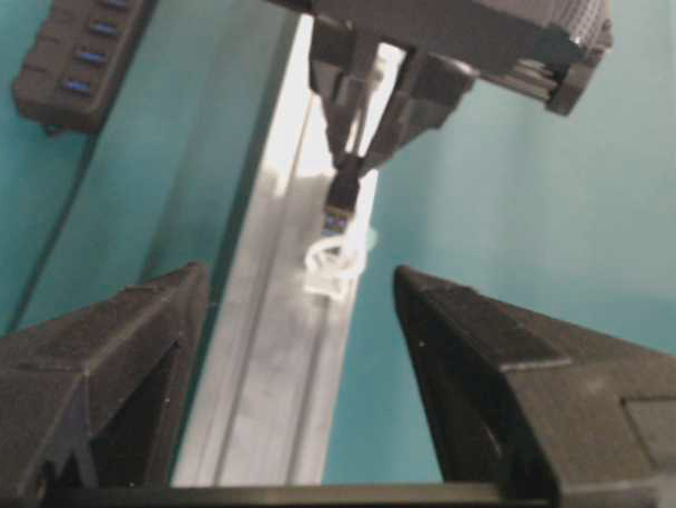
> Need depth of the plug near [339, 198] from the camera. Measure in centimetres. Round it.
31 cm
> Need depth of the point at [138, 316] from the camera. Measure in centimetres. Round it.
11 cm
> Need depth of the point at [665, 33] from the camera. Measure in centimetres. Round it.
50 cm
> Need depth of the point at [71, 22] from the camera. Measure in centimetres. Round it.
39 cm
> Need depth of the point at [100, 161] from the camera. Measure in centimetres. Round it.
37 cm
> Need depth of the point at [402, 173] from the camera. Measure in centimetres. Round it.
40 cm
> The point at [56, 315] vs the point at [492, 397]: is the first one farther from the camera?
Yep
